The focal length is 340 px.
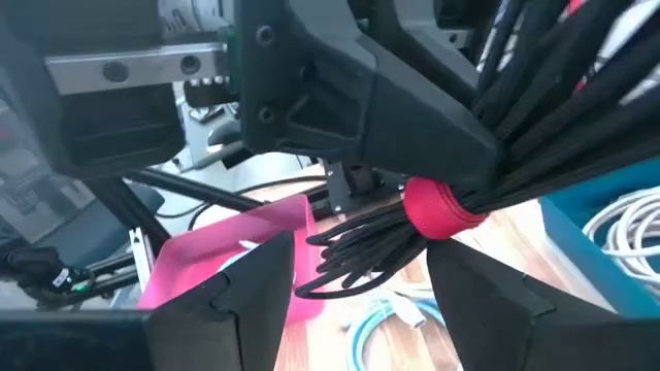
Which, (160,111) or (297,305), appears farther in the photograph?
(297,305)

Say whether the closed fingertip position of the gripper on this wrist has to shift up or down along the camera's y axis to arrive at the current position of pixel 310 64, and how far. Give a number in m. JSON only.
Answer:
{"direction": "up", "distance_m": 0.055}

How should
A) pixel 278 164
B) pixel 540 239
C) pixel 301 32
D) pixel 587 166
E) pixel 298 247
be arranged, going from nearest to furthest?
pixel 587 166 → pixel 301 32 → pixel 540 239 → pixel 298 247 → pixel 278 164

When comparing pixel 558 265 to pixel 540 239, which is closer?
pixel 558 265

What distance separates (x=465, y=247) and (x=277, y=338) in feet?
0.18

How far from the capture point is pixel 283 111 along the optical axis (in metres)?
0.11

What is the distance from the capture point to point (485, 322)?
72mm

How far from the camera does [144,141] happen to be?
0.367 ft

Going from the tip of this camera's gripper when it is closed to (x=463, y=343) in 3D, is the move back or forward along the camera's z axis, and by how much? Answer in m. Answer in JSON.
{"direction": "back", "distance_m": 0.028}

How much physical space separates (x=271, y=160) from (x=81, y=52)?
2.358 ft

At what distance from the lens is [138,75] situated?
0.10 metres

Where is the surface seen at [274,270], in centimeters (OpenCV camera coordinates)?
(-1.3, 2.0, 8.0)

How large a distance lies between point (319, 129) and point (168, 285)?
1.697 feet

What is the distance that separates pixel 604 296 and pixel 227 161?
731 mm

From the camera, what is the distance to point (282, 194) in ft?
2.21

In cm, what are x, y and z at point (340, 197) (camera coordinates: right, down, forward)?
(1.7, 1.6, 56.4)

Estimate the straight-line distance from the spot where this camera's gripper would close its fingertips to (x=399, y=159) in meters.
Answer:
0.04

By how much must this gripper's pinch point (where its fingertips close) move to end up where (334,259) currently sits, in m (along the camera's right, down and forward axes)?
(-0.009, 0.005, 0.003)

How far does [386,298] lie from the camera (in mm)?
383

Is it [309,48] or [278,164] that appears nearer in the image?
[309,48]

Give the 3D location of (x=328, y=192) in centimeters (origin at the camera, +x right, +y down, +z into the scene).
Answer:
(-0.4, 0.7, 59.0)

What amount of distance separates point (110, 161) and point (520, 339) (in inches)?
4.66

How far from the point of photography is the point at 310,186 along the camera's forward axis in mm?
659

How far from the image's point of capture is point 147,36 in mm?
100

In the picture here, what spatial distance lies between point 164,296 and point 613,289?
557 millimetres

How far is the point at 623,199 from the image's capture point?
0.38 metres

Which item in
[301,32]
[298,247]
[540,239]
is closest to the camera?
[301,32]
